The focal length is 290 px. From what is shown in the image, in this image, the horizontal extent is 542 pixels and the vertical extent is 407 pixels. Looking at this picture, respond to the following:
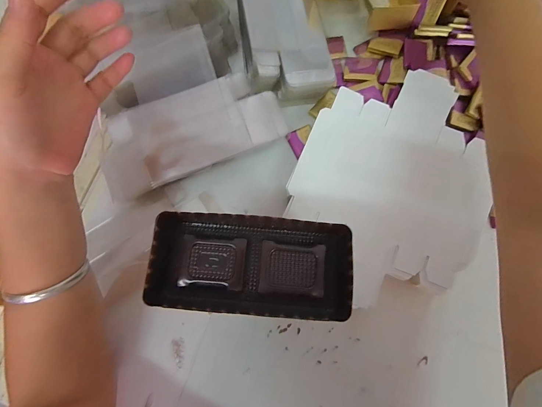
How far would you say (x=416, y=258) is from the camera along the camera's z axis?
28.4cm

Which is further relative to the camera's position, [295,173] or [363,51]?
[363,51]

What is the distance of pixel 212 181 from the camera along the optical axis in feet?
1.119

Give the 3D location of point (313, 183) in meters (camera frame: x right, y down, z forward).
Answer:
(0.044, -0.022, 0.304)

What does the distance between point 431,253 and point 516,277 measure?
0.302 feet

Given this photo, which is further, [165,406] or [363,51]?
[363,51]

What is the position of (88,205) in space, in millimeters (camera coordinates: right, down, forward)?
(-215, 2, 340)

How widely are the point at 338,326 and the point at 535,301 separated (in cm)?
16.7

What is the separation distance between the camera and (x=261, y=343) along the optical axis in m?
0.297

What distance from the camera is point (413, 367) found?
0.287 m

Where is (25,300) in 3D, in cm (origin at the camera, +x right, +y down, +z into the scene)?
(-18.3, 7.2, 21.5)

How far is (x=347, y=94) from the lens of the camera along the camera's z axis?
30.9cm

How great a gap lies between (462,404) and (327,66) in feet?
1.208

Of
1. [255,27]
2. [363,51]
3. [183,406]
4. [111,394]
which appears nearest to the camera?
[111,394]

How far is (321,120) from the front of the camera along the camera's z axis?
0.308m

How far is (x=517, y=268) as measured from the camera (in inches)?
7.57

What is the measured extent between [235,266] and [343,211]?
15.7 cm

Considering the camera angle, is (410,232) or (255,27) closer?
(410,232)

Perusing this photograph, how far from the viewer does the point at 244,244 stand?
7.19 inches

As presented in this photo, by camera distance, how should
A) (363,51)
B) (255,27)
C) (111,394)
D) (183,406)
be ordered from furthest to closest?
(363,51) → (255,27) → (183,406) → (111,394)

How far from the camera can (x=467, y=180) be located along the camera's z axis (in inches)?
11.67

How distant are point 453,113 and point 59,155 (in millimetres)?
391

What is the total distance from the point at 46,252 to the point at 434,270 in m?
0.332
